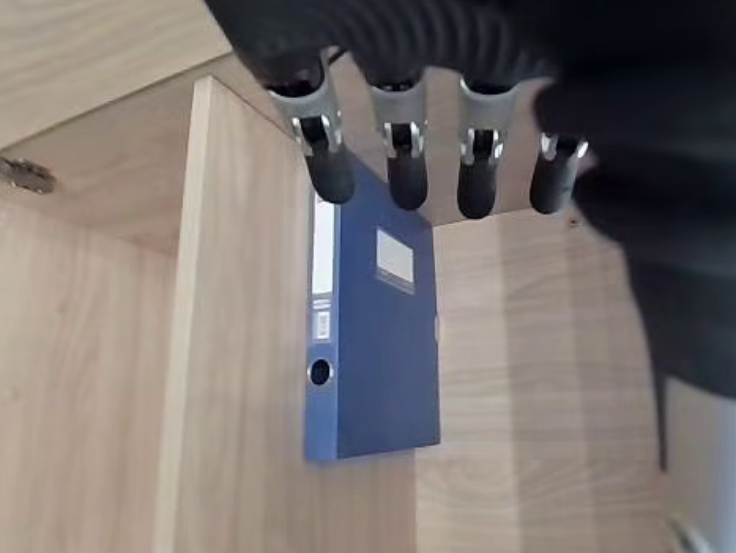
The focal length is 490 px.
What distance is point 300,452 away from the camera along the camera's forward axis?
36.5 centimetres

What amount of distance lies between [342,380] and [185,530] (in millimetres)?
153

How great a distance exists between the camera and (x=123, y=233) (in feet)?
2.010

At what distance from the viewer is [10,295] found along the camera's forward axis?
0.515 m

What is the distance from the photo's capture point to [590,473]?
46.4 cm

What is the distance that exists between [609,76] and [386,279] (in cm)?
43.1

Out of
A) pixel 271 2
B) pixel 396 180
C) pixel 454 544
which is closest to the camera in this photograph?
pixel 271 2

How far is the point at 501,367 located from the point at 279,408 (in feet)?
0.924

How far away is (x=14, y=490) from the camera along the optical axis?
1.560ft

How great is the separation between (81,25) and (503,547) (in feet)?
1.847

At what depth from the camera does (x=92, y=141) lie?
0.451 m

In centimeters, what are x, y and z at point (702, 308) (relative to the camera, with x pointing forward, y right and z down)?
(6.8, 4.9, 0.5)

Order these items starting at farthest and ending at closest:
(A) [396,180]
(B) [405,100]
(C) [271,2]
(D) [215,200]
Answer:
(D) [215,200] > (A) [396,180] > (B) [405,100] > (C) [271,2]

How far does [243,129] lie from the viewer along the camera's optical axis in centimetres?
38.1

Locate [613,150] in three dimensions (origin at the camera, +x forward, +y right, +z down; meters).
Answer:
(0.063, 0.032, -0.017)

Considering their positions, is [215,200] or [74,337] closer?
[215,200]

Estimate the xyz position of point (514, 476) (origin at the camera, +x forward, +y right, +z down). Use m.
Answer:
(0.498, 0.155, 0.213)

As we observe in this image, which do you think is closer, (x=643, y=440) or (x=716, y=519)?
(x=716, y=519)

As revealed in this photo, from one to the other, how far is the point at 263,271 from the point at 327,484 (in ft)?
0.575

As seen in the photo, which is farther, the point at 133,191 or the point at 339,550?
the point at 133,191

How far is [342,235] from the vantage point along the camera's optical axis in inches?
16.99

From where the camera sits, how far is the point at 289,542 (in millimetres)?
338

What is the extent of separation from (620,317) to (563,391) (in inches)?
3.86
